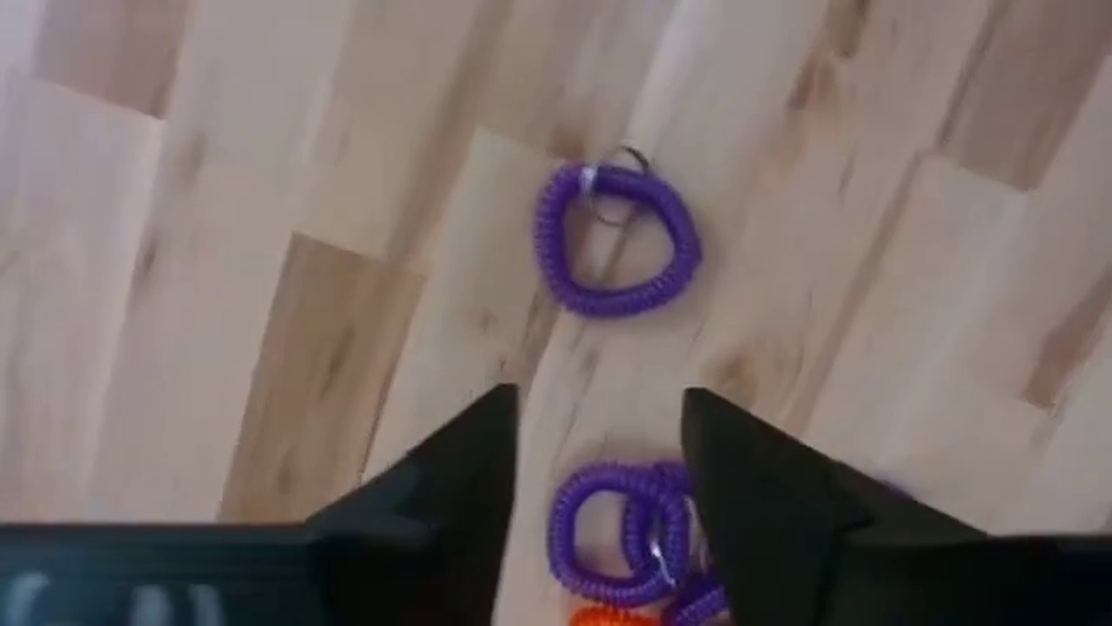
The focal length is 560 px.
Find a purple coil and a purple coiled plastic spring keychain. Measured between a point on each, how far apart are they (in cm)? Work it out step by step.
Purple coil: pixel (628, 301), depth ≈ 17.8 cm
Purple coiled plastic spring keychain: pixel (654, 487), depth ≈ 18.4 cm
Gap across the image ≈ 6.1 cm
Depth gap = 18.4 - 17.8 = 0.6 cm
Straight-line distance = √(gap across the image² + depth gap²) = √(6.1² + 0.6²) = 6.1 cm
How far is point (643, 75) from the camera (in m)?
0.170
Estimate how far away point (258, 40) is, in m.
0.164
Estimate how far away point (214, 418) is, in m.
0.185
